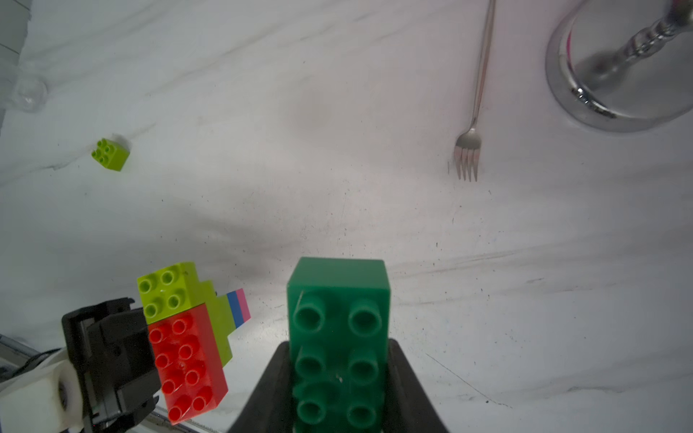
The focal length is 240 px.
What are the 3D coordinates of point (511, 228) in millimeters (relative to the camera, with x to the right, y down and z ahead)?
(199, 12, 275)

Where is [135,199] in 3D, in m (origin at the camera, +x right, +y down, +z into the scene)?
(-0.295, -0.023, 0.356)

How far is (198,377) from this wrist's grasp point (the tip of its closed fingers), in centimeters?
12.8

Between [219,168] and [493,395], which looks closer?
[493,395]

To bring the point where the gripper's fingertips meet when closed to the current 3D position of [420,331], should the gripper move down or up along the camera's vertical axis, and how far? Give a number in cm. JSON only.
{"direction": "down", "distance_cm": 7.5}

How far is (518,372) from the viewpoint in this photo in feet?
0.871

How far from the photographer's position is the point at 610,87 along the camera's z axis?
0.251 metres

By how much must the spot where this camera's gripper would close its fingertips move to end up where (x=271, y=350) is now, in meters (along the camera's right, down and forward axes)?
(-0.084, 0.109, 0.215)

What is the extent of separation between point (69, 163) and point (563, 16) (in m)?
0.702

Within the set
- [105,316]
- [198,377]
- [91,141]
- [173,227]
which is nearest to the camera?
[198,377]

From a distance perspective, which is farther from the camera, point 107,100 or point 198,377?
point 107,100

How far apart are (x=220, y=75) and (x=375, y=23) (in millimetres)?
224

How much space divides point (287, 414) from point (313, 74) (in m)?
0.342

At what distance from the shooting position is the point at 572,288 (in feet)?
0.861

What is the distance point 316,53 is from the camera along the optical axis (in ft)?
1.070

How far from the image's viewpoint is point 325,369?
78mm

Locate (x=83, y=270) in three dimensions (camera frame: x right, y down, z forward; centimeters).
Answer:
(-37.9, 7.5, 36.3)

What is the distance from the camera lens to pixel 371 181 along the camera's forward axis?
303 millimetres

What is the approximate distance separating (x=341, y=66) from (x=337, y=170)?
129 millimetres

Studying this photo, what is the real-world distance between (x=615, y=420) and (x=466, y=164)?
0.288 meters

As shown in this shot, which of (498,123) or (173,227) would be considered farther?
(173,227)

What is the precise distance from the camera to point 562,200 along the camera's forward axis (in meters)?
0.269

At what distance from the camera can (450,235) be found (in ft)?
0.935

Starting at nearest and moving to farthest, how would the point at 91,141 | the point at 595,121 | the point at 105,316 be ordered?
the point at 105,316, the point at 595,121, the point at 91,141

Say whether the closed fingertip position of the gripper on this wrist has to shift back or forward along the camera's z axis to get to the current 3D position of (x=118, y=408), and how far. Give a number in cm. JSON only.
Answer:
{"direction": "forward", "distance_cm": 9.0}

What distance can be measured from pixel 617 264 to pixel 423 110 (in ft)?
0.852

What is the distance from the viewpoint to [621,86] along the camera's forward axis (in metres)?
0.249
